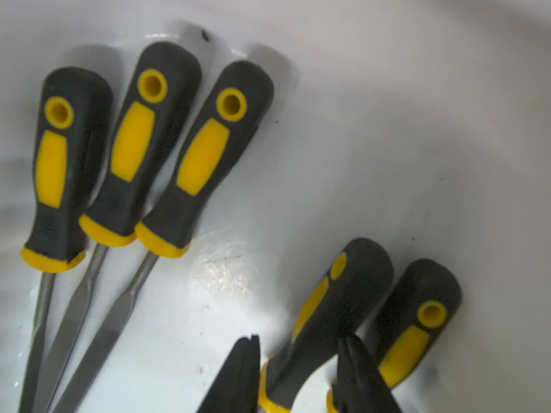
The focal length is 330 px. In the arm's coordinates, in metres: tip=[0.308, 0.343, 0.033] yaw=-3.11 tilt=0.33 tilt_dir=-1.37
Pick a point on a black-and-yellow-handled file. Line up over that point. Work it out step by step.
Black-and-yellow-handled file: at (237, 101)
Where the gripper would land: (301, 339)
Offset right in the image ≈ -0.019 m
Offset up in the image ≈ 0.068 m
Image right, in the arm's axes = (cos(yaw), sin(yaw)) = (cos(-3.11), sin(-3.11)) = (-1.000, -0.032)
Image up, in the arm's axes = (-sin(yaw), cos(yaw)) = (0.032, -1.000)
Move = offset right * image right + offset up * image up = -0.019 * (-1.000, -0.032) + 0.068 * (0.032, -1.000) = (0.021, -0.067) m
Goal = tip + move = (0.308, 0.343) + (0.021, -0.067) = (0.329, 0.276) m
Length of the move = sqrt(0.021^2 + (-0.067)^2) = 0.070 m
Lined up to begin with (within 0.02 m)? 0.070 >= 0.02, so no
